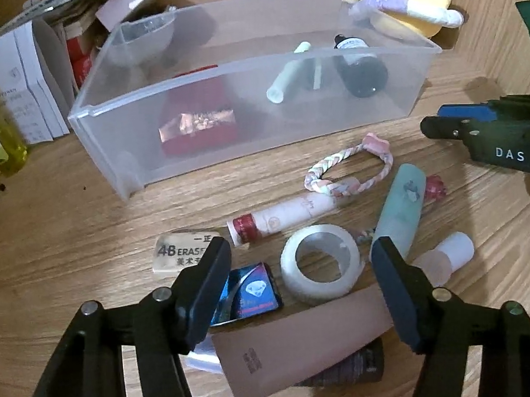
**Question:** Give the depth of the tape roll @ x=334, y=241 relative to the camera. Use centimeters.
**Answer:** I'd say 13.0 cm.

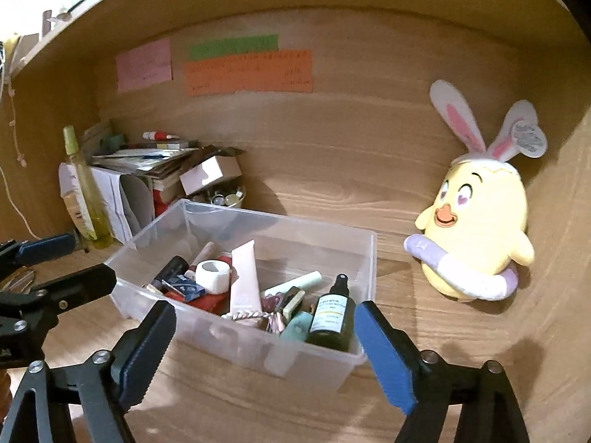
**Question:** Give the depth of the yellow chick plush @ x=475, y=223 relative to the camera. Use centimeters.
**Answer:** I'd say 19.5 cm.

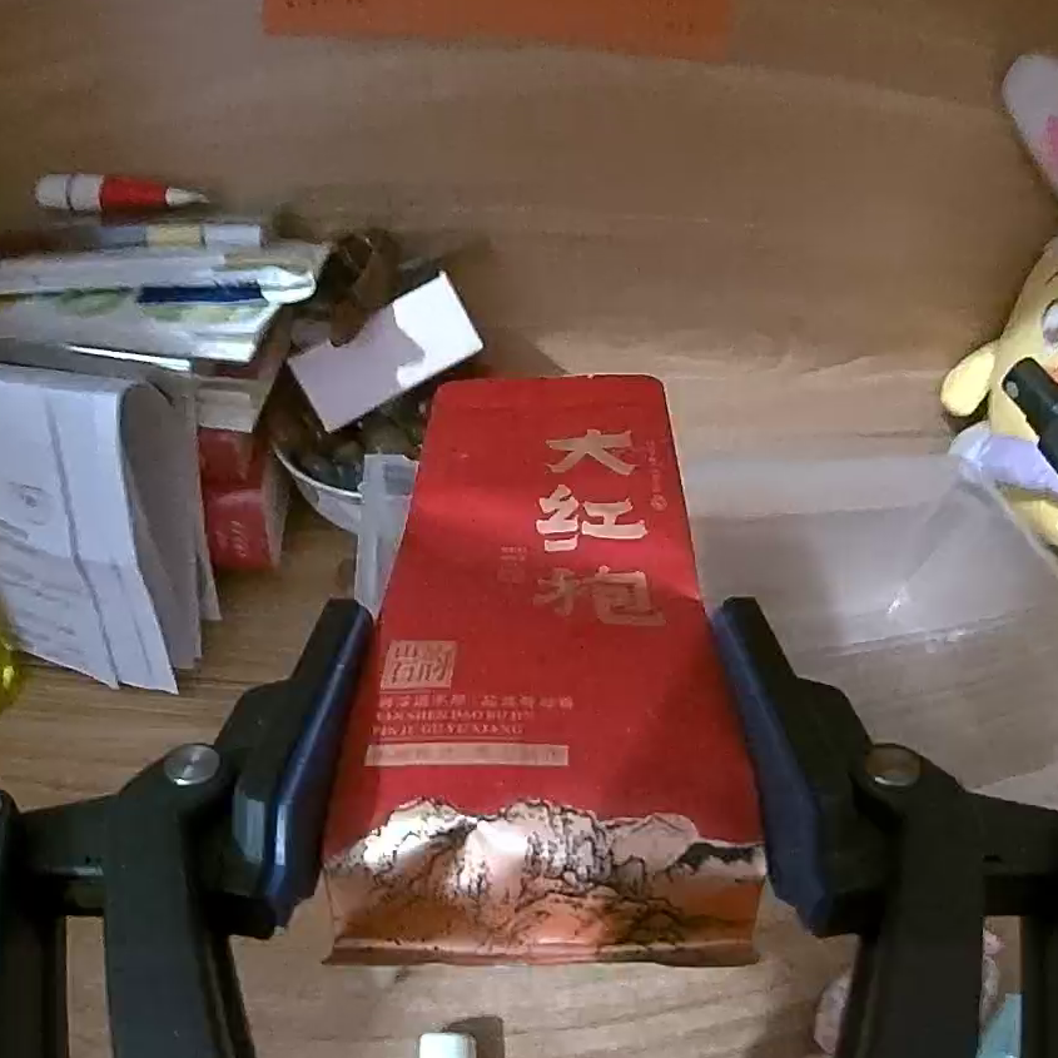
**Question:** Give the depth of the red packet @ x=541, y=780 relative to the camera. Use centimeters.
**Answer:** I'd say 8.5 cm.

